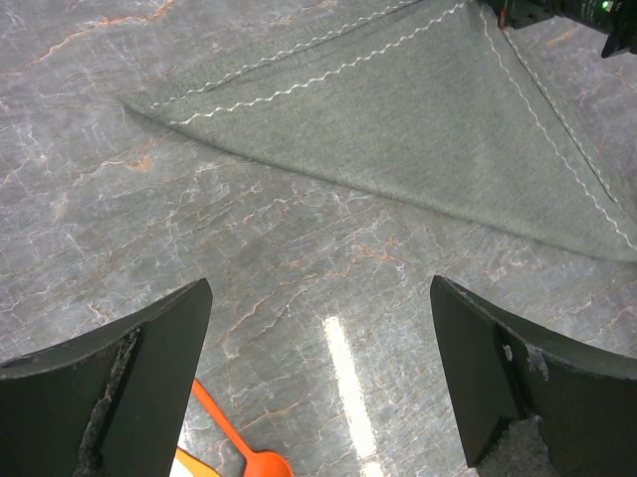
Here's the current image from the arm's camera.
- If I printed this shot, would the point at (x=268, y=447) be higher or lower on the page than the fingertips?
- Lower.
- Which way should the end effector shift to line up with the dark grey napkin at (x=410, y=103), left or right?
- Right.
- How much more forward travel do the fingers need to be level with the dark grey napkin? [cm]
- 33.7 centimetres.
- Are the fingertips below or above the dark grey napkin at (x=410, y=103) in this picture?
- Below.
